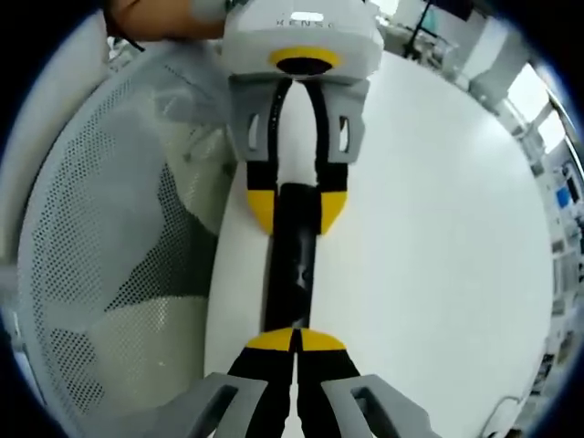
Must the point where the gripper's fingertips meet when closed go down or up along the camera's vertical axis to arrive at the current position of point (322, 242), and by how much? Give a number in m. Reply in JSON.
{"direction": "up", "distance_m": 0.047}

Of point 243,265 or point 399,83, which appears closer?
point 243,265

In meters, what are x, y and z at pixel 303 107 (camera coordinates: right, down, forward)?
(0.014, -0.180, 0.231)

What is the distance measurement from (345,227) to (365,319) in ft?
0.304

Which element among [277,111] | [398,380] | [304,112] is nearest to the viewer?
[277,111]

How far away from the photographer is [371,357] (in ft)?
0.497

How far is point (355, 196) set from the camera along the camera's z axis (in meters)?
0.195

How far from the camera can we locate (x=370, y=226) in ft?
0.614

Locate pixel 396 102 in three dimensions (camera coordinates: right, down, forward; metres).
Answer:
(0.188, -0.240, 0.255)

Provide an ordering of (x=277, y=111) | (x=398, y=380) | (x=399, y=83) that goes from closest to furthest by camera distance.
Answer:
(x=277, y=111)
(x=398, y=380)
(x=399, y=83)

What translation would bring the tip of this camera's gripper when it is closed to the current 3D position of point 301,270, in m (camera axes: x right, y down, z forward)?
(-0.005, -0.025, 0.031)

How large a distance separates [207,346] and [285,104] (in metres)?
0.312

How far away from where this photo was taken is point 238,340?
0.152 meters

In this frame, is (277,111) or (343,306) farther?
(343,306)

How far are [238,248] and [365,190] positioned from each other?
146 millimetres

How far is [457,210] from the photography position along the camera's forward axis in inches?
7.86

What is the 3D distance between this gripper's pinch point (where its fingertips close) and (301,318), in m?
0.026

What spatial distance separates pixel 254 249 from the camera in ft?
0.574

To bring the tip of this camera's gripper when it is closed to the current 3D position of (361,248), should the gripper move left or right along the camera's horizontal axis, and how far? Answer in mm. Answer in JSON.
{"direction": "right", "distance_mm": 56}

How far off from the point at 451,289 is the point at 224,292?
0.844 feet

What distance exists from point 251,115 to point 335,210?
0.096 meters

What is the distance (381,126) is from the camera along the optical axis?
23.0 cm

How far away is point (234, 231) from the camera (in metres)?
0.179

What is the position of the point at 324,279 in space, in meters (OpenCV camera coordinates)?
(0.028, 0.042, 0.171)

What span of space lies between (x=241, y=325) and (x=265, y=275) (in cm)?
5.2

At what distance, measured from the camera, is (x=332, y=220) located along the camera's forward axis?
0.521 feet

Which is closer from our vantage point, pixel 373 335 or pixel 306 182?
pixel 373 335
